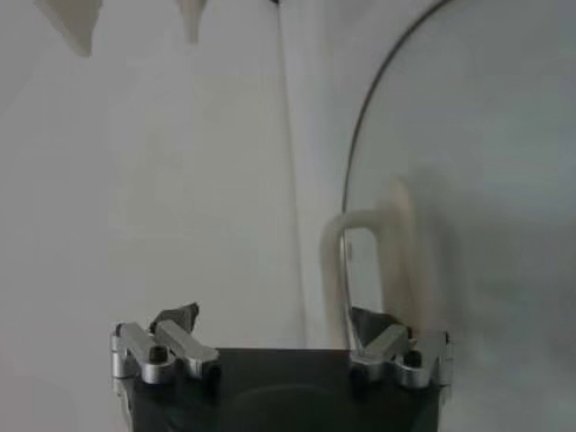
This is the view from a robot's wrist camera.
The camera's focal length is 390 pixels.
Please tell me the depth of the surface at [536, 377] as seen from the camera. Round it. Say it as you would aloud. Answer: seventeen centimetres
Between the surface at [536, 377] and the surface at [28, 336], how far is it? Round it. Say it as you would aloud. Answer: fifty-two centimetres
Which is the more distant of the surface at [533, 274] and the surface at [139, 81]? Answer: the surface at [139, 81]
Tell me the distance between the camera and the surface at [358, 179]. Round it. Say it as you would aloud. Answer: thirty-two centimetres
